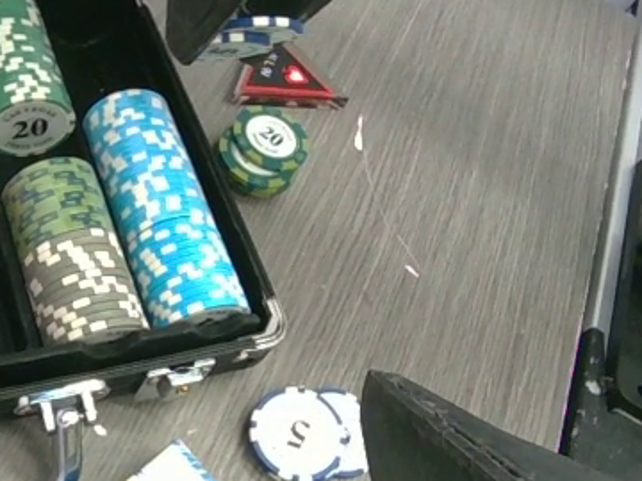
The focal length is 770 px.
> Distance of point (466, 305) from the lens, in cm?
41.2
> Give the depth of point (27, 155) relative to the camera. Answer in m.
0.327
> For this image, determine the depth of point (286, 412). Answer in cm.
31.6
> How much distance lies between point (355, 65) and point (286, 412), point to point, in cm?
24.5
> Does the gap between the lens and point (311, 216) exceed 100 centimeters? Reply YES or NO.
NO
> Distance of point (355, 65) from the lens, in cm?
48.4
